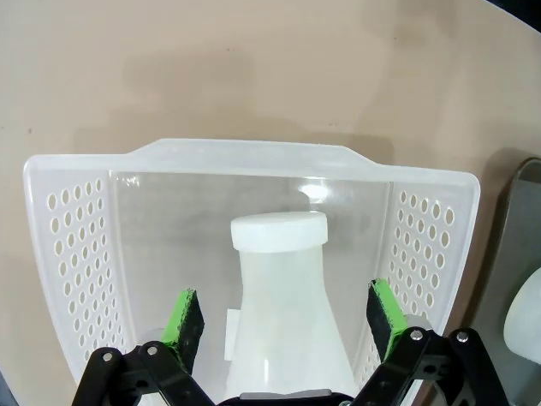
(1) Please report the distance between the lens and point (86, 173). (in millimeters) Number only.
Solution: 153
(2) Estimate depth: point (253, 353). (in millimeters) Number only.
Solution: 144
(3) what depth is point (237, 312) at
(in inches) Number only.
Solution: 8.2
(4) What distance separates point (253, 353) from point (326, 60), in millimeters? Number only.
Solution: 170
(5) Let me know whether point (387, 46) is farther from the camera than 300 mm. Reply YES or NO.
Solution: NO
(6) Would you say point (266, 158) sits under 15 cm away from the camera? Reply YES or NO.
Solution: YES
